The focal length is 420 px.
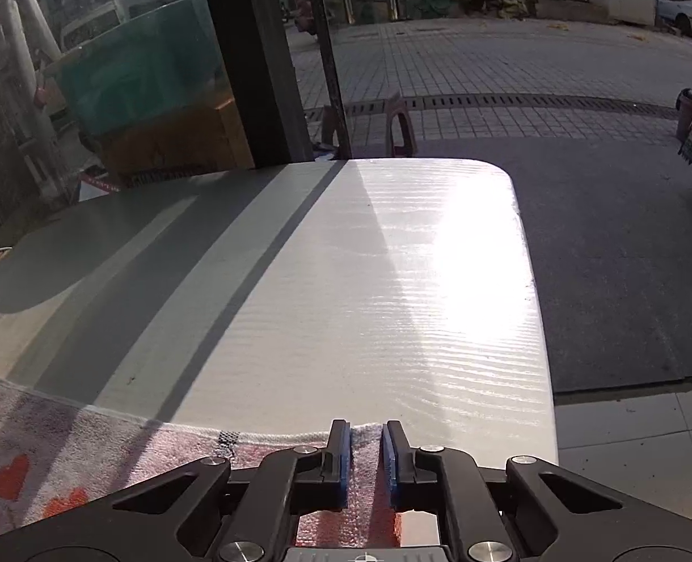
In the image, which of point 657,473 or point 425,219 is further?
point 657,473

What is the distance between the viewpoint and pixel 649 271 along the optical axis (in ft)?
4.140

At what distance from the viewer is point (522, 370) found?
0.200 m

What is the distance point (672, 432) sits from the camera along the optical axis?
0.794 meters

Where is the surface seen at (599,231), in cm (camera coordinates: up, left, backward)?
(22.5, -100.9, -147.3)

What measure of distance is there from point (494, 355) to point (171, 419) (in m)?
0.181

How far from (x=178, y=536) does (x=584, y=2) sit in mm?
6561

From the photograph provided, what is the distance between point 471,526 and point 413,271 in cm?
22.0

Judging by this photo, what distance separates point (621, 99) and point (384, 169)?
3286 mm

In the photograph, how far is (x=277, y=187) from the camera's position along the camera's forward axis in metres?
0.401

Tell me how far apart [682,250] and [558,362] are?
87.2cm

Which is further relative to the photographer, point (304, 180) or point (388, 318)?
point (304, 180)

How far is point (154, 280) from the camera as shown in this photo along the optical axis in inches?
12.58

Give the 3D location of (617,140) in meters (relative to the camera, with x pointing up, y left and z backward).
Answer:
(0.904, -1.618, -2.086)

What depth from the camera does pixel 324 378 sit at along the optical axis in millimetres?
218

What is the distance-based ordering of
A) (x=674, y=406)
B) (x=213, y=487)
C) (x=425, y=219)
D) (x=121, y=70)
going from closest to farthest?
(x=213, y=487), (x=425, y=219), (x=121, y=70), (x=674, y=406)

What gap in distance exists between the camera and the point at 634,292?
3.957ft

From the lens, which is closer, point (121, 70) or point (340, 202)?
point (340, 202)

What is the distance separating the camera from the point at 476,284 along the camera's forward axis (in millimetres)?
253

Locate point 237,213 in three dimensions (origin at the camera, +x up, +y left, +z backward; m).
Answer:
(0.063, 0.099, -0.376)

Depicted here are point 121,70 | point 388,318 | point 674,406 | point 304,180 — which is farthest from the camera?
point 674,406

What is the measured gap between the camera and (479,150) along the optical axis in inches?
83.87

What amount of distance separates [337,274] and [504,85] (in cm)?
325.3
